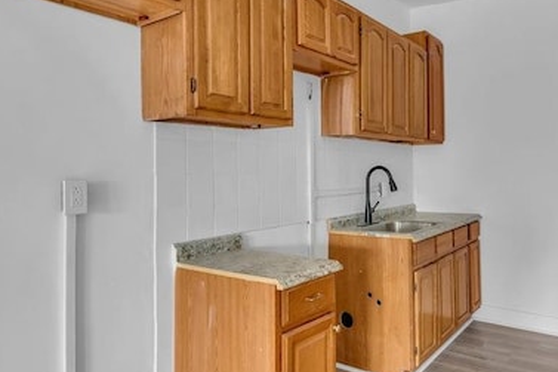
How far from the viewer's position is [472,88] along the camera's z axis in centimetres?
327

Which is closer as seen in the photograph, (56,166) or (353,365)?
(56,166)

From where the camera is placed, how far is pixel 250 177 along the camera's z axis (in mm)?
2249

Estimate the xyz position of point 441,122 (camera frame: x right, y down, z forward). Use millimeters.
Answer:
(1368, -532, 3349)

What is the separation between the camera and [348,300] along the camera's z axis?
2723mm

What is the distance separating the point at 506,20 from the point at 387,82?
1286 millimetres

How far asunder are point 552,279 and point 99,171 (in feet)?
10.1

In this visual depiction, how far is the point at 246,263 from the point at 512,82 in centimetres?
257

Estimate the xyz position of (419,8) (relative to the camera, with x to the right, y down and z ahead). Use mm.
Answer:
(1259, -1586, 3553)

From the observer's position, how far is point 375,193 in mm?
3212

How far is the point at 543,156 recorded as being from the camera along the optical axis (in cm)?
294

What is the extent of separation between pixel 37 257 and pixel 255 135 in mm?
1081

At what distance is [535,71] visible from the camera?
294 cm

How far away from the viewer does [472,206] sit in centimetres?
332

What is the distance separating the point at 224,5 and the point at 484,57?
2.43 metres

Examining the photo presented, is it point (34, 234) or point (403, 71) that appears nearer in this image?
point (34, 234)

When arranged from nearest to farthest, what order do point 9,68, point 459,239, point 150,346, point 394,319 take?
point 9,68 < point 150,346 < point 394,319 < point 459,239

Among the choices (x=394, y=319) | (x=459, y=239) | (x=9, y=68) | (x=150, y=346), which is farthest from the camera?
(x=459, y=239)

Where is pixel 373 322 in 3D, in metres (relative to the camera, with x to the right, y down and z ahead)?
(0.60, 0.84, 2.59)

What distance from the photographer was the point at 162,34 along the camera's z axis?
1708 mm

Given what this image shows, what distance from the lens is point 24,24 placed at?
1.51 m

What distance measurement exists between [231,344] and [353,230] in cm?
121
